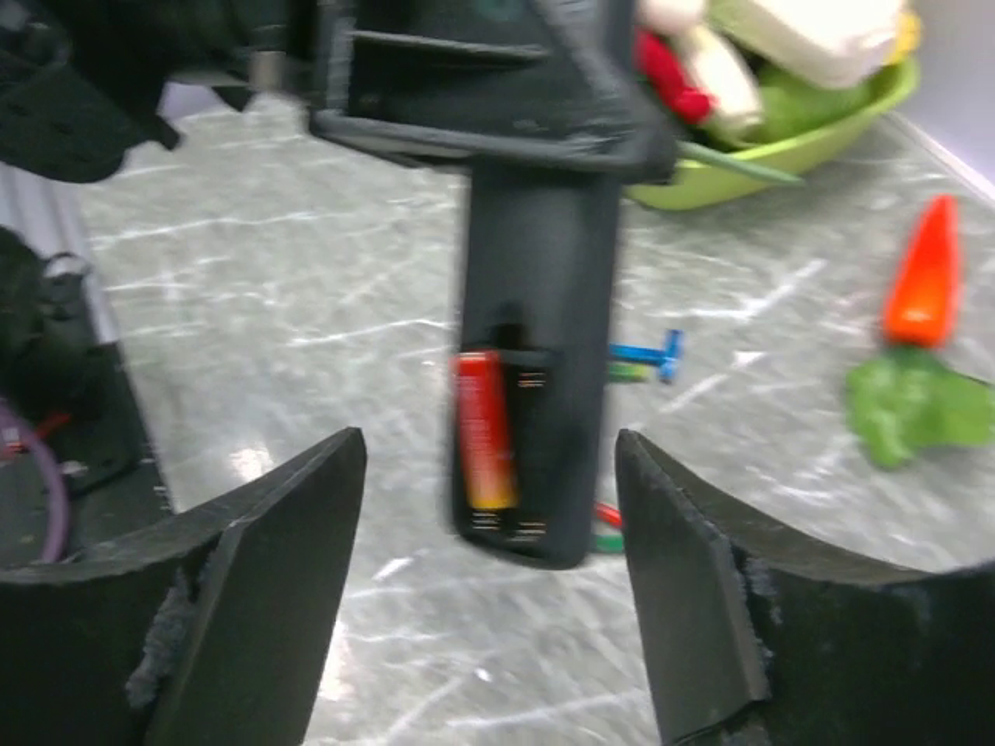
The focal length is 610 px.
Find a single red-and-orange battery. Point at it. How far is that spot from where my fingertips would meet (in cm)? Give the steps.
Where the fingertips would meet: pixel (486, 445), depth ~ 14.9 cm
Single red-and-orange battery: pixel (484, 420), depth ~ 16.0 cm
Ahead = object depth - fingertip depth = 16.0 - 14.9 = 1.1 cm
Right of the fingertips ~ -0.1 cm
Down from the fingertips ~ -0.5 cm
Distance = sqrt(ahead**2 + right**2 + down**2) = sqrt(1.1**2 + (-0.1)**2 + (-0.5)**2) = 1.2 cm
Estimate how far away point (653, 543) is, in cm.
10.9
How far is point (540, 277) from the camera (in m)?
0.157
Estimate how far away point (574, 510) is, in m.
0.162
